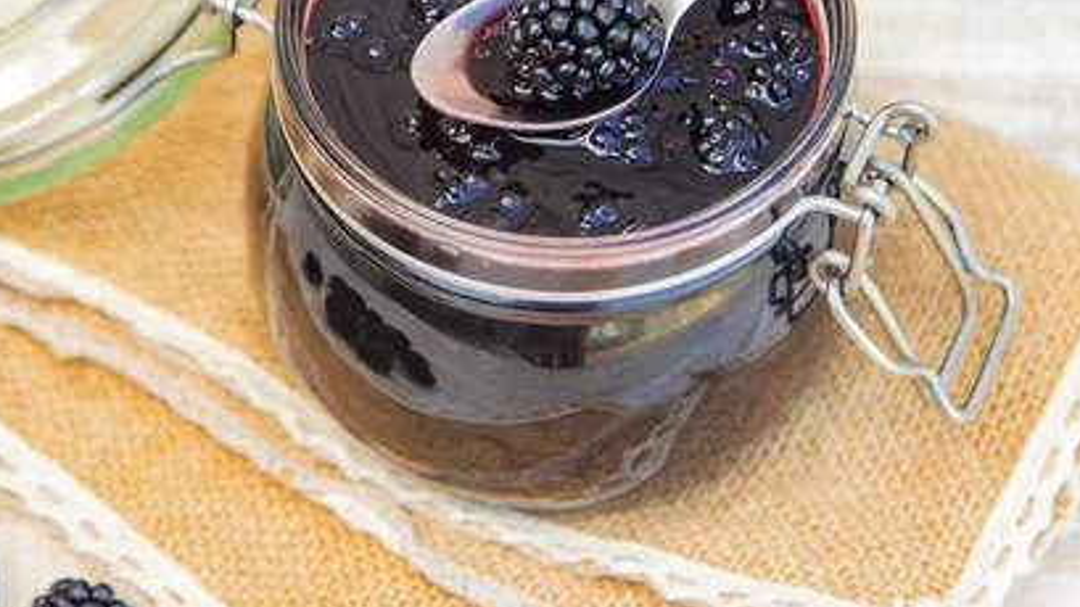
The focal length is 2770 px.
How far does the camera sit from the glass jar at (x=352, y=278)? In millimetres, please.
428mm.
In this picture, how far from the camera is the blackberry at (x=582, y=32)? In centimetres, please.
40.7cm.
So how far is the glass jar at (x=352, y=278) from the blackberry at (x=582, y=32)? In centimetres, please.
5.5cm.
